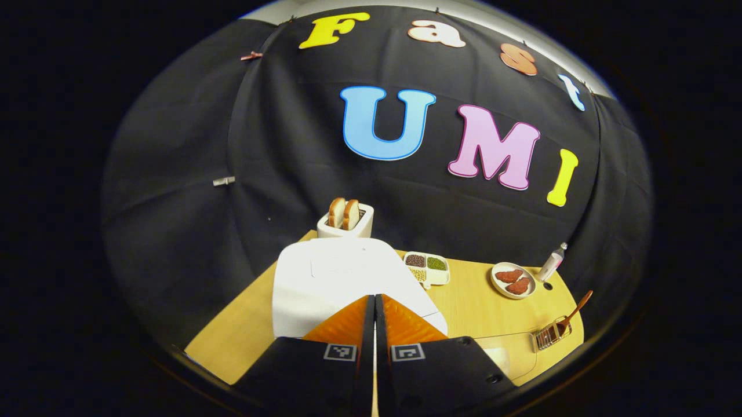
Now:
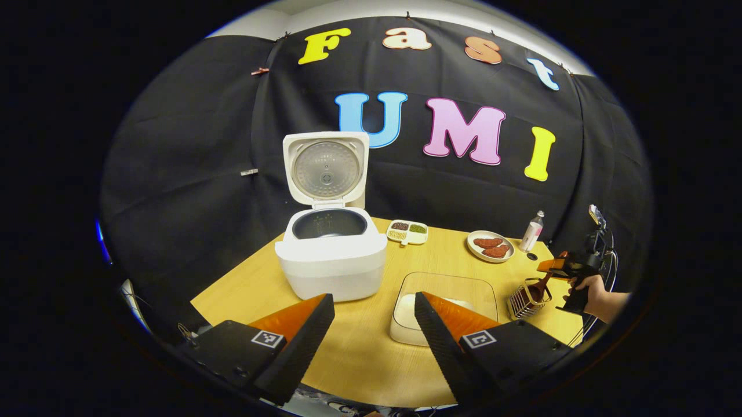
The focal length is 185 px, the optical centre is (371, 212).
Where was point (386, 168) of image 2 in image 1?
[400, 187]
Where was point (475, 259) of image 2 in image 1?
[499, 296]
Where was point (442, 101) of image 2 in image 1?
[476, 110]
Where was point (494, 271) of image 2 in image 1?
[519, 309]
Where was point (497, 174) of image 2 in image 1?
[522, 199]
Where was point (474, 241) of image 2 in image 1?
[496, 275]
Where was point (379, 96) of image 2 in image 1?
[400, 94]
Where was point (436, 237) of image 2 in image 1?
[458, 273]
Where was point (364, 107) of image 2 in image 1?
[379, 106]
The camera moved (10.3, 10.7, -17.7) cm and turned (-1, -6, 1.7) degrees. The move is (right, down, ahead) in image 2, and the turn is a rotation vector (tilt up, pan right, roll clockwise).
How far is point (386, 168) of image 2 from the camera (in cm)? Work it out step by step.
Same point in image 1: (400, 187)
Lens distortion: too large to triangulate
Depth by eye: about 82.7 cm
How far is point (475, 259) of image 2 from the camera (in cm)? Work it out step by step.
Same point in image 1: (499, 296)
Lens distortion: too large to triangulate
Depth by eye: about 56.5 cm
